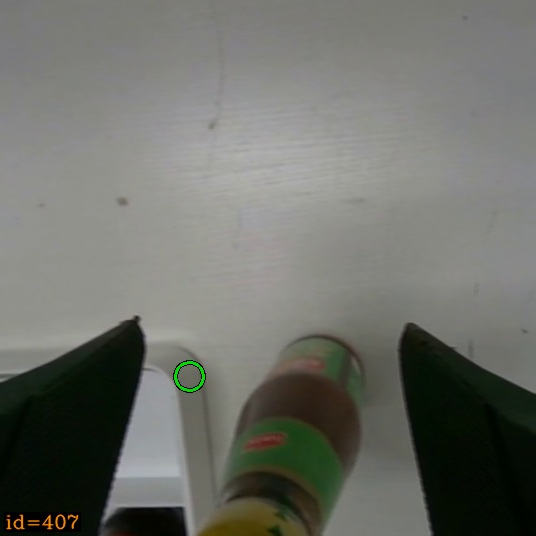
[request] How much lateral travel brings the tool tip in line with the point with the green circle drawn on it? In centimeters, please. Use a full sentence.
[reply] Seen from the wrist camera, the point with the green circle drawn on it is offset from the fingertips by 5.4 centimetres to the left.
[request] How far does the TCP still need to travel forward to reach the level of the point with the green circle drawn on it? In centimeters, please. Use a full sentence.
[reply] The fingertips would draw level with the point with the green circle drawn on it after a forward move of 6.2 centimetres.
